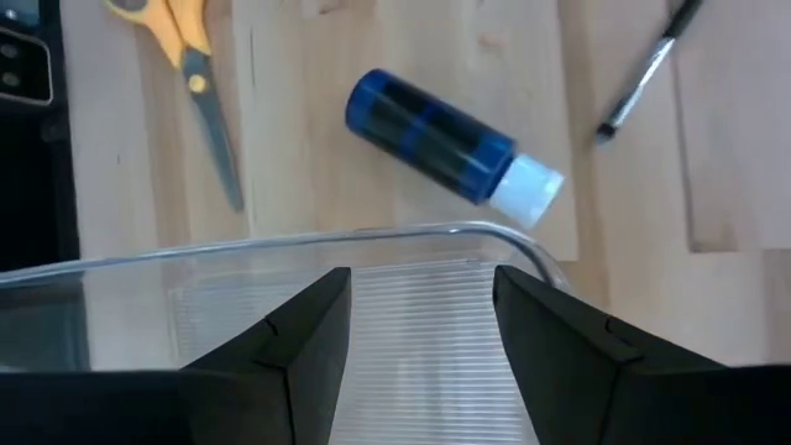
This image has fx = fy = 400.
[request] Should I tell a person facing the camera to turn to their left from the blue paint tube to find the thin dark-handled paintbrush?
[reply] Yes.
[request] If the arm carries something sideways from the blue paint tube to the thin dark-handled paintbrush, which direction does it move across the picture, left or right?
[reply] Right.
[request] If paint floods the photo upward from the bottom, does the thin dark-handled paintbrush stay clear of it longer than the blue paint tube?
[reply] Yes.
